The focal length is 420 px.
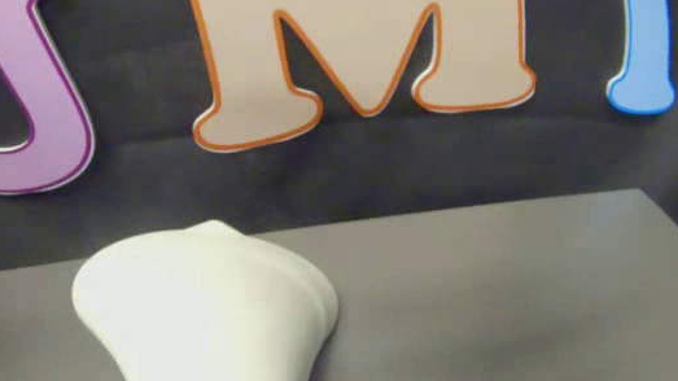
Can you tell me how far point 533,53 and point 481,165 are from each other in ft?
0.50

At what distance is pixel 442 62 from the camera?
35.2 centimetres

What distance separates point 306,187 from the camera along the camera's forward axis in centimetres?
41.4

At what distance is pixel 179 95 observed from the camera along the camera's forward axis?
331 millimetres

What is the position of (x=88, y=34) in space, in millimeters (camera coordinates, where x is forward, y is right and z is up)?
(278, -189, 161)

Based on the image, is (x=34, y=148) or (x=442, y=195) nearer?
(x=34, y=148)

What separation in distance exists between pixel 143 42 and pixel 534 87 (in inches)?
14.11

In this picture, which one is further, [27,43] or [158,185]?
[158,185]

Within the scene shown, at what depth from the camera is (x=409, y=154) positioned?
0.41m

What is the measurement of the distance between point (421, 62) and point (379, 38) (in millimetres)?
46

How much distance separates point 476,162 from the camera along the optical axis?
16.81 inches

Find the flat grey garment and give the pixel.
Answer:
(537,375)

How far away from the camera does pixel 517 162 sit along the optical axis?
43.2 cm

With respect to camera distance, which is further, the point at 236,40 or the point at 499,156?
the point at 499,156

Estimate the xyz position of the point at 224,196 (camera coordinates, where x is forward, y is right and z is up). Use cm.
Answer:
(40.3, -11.2, -0.5)

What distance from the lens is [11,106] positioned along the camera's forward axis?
0.953 feet

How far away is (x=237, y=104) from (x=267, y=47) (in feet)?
0.21

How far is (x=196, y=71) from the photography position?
0.32m
